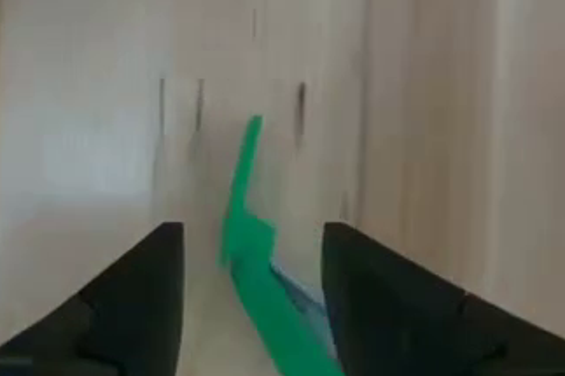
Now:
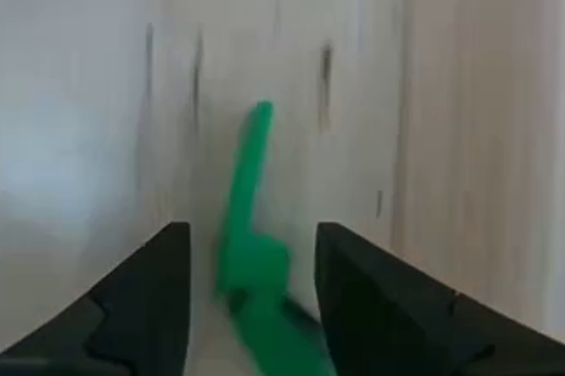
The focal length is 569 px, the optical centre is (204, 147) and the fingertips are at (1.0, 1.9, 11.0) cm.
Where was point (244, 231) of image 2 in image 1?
[241, 210]
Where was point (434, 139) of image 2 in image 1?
[389, 150]
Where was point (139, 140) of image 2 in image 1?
[155, 157]
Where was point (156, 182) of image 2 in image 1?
[168, 187]
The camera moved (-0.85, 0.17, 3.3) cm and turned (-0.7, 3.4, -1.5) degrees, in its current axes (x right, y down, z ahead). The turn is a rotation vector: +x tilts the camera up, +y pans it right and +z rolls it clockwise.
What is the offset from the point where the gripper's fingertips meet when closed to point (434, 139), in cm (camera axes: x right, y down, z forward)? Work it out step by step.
In image 1: (389, 150)
Lens distortion: small
Without the rotation = (389, 150) rotated by (0.7, -3.4, 1.5) degrees = (352, 147)
Shift in x = 352 - 434 = -82 px
Pixels from centre = 352 - 204 = 148 px
Depth = (focal length * move right - pixels from centre * move ahead) / shift = (569 * (-0.85) - 148 * 3.3) / (-82) = (-483.65 - 488.4) / (-82) = -972.05 / (-82) = 11.9 cm
Right of the camera = (x - centre x) * depth / focal length = (434 - 204) * 11.9 / 569 = 4.8 cm
Down from the camera = (y - centre y) * depth / focal length = (139 - 147) * 11.9 / 569 = -0.2 cm
From the fingertips = (right, down, depth) - fingertips = (4.8, -0.2, 11.9) - (1.0, 1.9, 11.0) = (3.8, -2.1, 0.9) cm
Between the fingers? no
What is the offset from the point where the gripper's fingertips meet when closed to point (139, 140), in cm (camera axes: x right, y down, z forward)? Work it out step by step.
In image 1: (155, 157)
Lens distortion: small
Without the rotation = (155, 157) rotated by (0.7, -3.4, 1.5) degrees = (121, 148)
Shift in x = 121 - 139 = -18 px
Pixels from centre = 121 - 204 = -83 px
Depth = (focal length * move right - pixels from centre * move ahead) / shift = (569 * (-0.85) - (-83) * 3.3) / (-18) = (-483.65 - (-273.9)) / (-18) = -209.75 / (-18) = 11.7 cm
Right of the camera = (x - centre x) * depth / focal length = (139 - 204) * 11.7 / 569 = -1.3 cm
Down from the camera = (y - centre y) * depth / focal length = (140 - 147) * 11.7 / 569 = -0.1 cm
From the fingertips = (right, down, depth) - fingertips = (-1.3, -0.1, 11.7) - (1.0, 1.9, 11.0) = (-2.3, -2.0, 0.7) cm
Between the fingers? maybe
